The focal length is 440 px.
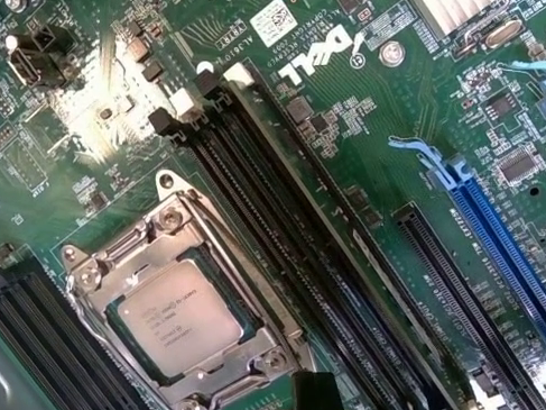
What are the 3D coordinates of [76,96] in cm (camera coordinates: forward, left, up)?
(17.5, 7.7, 4.3)

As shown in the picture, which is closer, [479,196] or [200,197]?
[479,196]

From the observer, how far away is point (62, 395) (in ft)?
0.661

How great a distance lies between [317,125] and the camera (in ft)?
0.518

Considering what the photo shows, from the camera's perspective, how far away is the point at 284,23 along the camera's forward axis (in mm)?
154

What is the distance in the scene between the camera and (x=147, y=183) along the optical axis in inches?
6.94

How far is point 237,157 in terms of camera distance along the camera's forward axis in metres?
0.162

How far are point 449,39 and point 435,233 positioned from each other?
6.6 centimetres

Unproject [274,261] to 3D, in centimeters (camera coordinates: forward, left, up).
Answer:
(16.6, 0.0, -2.1)

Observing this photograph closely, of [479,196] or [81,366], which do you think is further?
[81,366]

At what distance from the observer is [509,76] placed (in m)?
0.144

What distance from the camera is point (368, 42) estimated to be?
0.150 m

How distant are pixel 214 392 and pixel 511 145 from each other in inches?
5.84

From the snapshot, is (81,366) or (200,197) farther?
(81,366)

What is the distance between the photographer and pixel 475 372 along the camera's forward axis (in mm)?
166

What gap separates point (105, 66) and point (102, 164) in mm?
38

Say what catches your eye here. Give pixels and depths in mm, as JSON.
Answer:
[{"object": "cpu", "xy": [181, 315], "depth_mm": 176}, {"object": "green motherboard", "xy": [370, 142], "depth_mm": 157}]

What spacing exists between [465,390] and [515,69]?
0.113 metres
